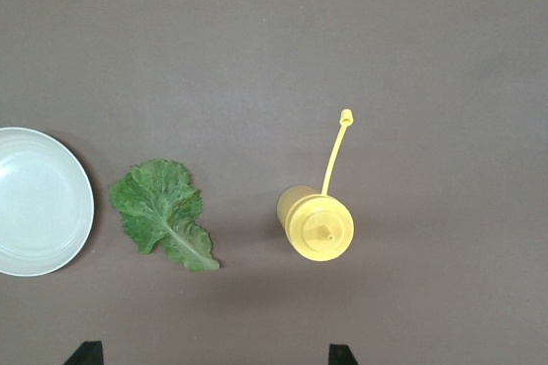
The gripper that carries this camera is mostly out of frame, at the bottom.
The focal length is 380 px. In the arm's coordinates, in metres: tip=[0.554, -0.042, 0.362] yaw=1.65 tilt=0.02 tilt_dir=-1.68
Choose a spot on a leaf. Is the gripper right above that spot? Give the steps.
Leaf: at (157, 202)
Spot straight below the gripper: (240, 228)
Offset right in the picture ≈ -0.109 m
Offset up in the picture ≈ 0.039 m
Picture right, in the arm's axes = (cos(yaw), sin(yaw)) = (cos(1.65), sin(1.65)) = (-0.079, 0.997)
Picture up, in the arm's axes = (-sin(yaw), cos(yaw)) = (-0.997, -0.079)
Move = offset right × picture right + offset up × picture up = -0.109 × (-0.079, 0.997) + 0.039 × (-0.997, -0.079) = (-0.030, -0.112) m
New position = tip + move = (0.554, -0.042) + (-0.030, -0.112) = (0.524, -0.154) m
Distance to move = √((-0.030)² + (-0.112)²) = 0.116 m
Lined up (within 0.02 m)? 0.116 ≥ 0.02, so no
